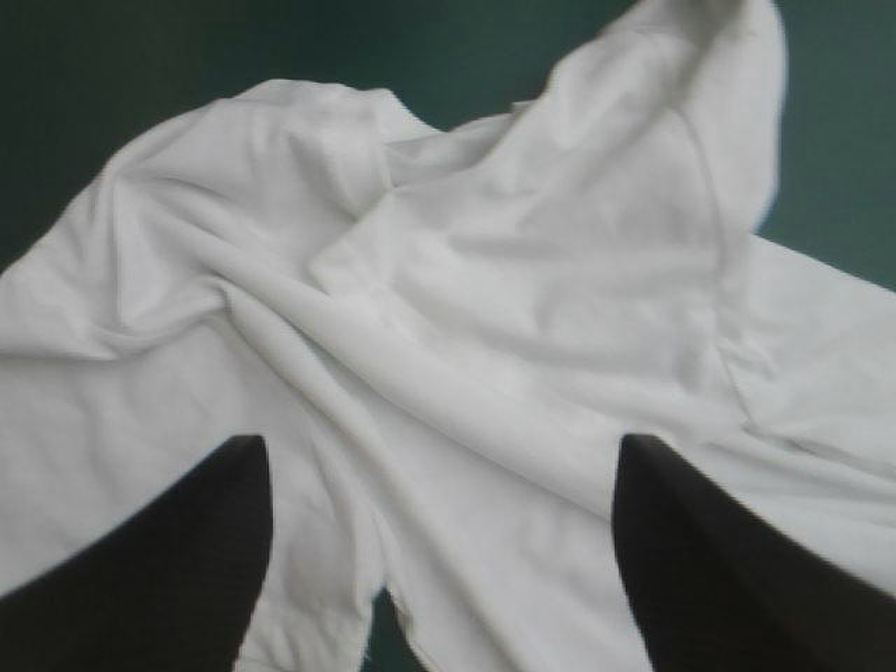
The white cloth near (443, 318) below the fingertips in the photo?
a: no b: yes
a
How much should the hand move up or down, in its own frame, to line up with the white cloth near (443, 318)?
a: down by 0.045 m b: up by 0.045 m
a
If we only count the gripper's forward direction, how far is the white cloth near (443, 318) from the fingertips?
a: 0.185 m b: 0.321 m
a
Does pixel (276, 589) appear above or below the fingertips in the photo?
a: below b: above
a
